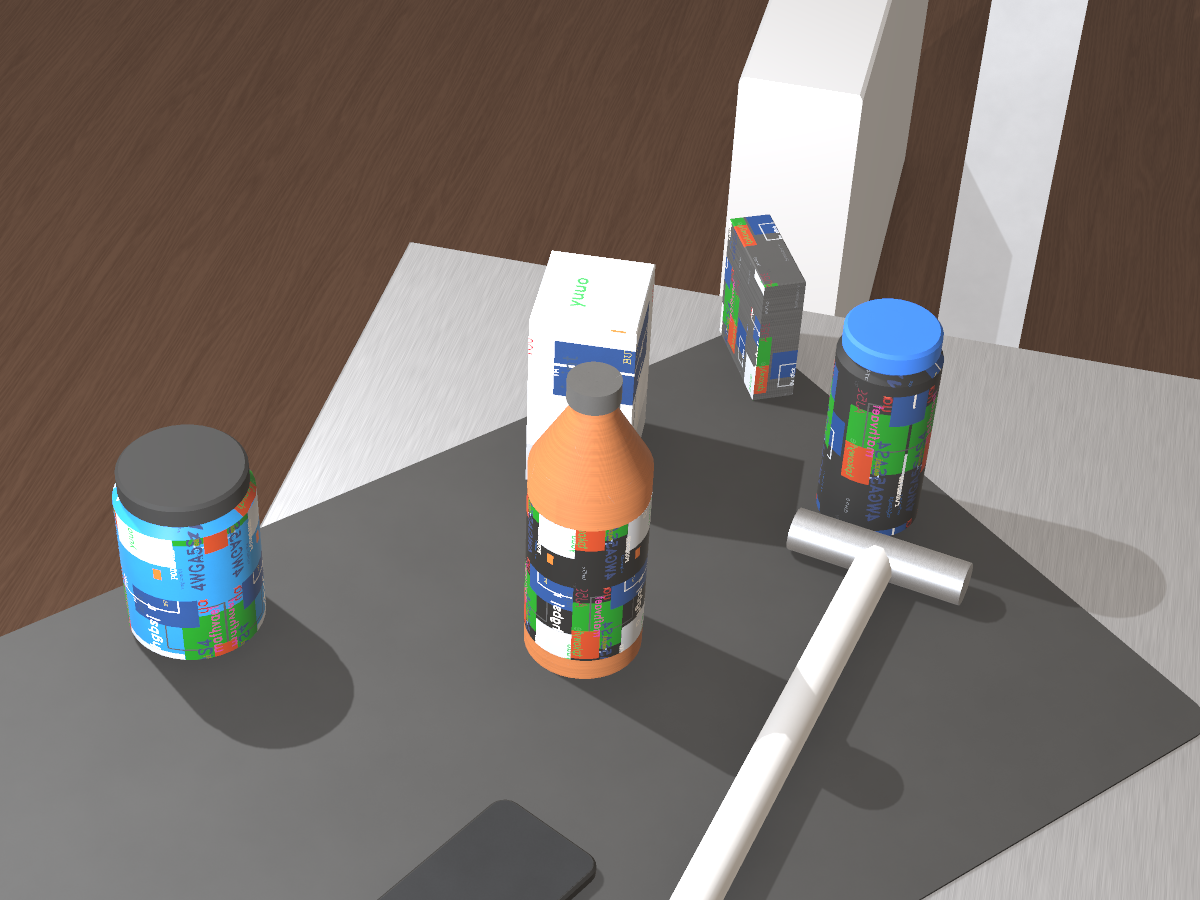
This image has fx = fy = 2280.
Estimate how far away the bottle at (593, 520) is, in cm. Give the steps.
Actual span ≈ 6.8 cm
Edges: (526, 516), (649, 524)
Apparent span = √((649 − 526)² + (524 − 516)²) = 123 px
Distance from the camera = focal length × actual span ÷ apparent span = 2280 × 6.8 ÷ 123 = 126.0 cm
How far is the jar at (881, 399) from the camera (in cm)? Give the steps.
Actual span ≈ 14.4 cm
Edges: (860, 526), (899, 299)
Apparent span = √((899 − 860)² + (526 − 299)²) = 230 px
Distance from the camera = focal length × actual span ÷ apparent span = 2280 × 14.4 ÷ 230 = 142.7 cm
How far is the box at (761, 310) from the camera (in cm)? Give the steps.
Actual span ≈ 12.1 cm
Edges: (754, 399), (770, 216)
Apparent span = √((770 − 754)² + (399 − 216)²) = 184 px
Distance from the camera = focal length × actual span ÷ apparent span = 2280 × 12.1 ÷ 184 = 149.9 cm
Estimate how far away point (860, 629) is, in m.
1.332
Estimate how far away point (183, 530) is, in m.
1.248
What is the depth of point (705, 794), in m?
1.255
